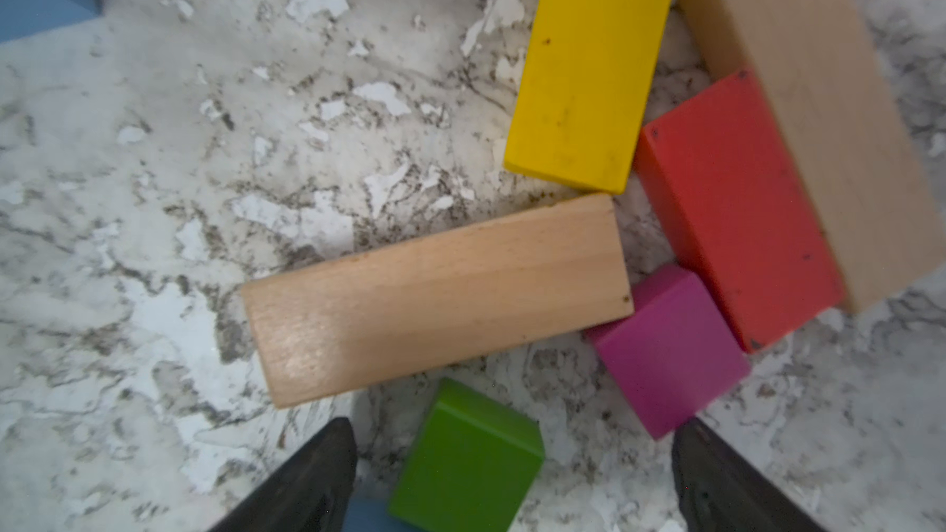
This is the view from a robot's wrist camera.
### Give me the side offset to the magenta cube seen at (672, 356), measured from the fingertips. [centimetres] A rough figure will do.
4 cm to the right

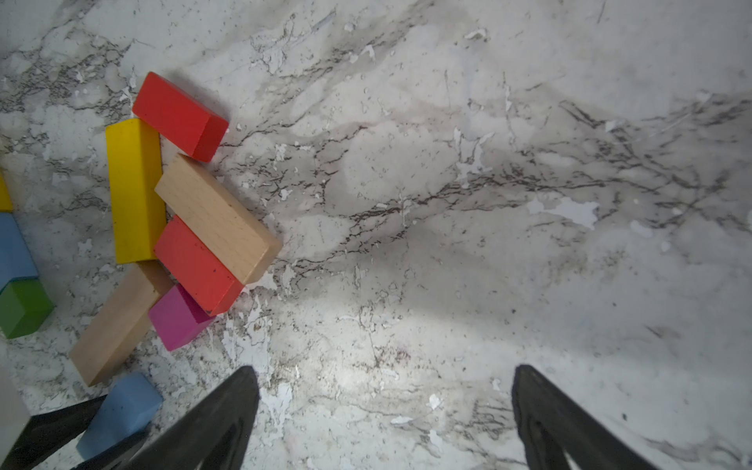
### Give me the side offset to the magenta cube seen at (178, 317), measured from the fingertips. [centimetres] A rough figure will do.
13 cm to the left

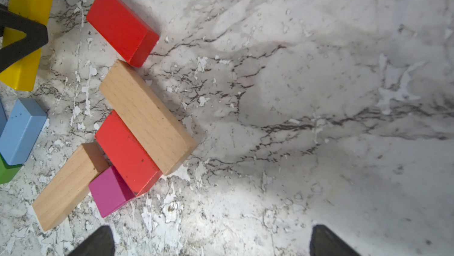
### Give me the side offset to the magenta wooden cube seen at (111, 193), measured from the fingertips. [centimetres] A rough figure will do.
8 cm to the left

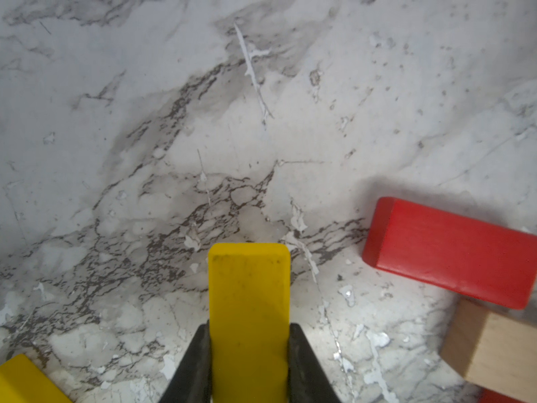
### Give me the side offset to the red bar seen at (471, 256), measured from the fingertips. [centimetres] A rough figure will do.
9 cm to the right

